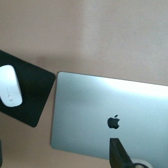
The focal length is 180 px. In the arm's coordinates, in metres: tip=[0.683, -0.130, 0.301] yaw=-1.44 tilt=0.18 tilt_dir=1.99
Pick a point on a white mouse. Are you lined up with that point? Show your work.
White mouse: at (7, 86)
Going straight down, the gripper lands at: (84, 81)
Gap right in the image ≈ -0.198 m
Gap up in the image ≈ -0.011 m
Image right, in the arm's axes = (cos(yaw), sin(yaw)) = (cos(-1.44), sin(-1.44)) = (0.130, -0.991)
Image up, in the arm's axes = (-sin(yaw), cos(yaw)) = (0.991, 0.130)
Move = gap right · image right + gap up · image up = -0.198 · (0.130, -0.991) + (-0.011) · (0.991, 0.130) = (-0.037, 0.195) m
New position = tip + move = (0.683, -0.130) + (-0.037, 0.195) = (0.646, 0.065) m
Length of the move = √((-0.037)² + 0.195²) = 0.198 m
Lined up (within 0.02 m)? 0.198 ≥ 0.02, so no
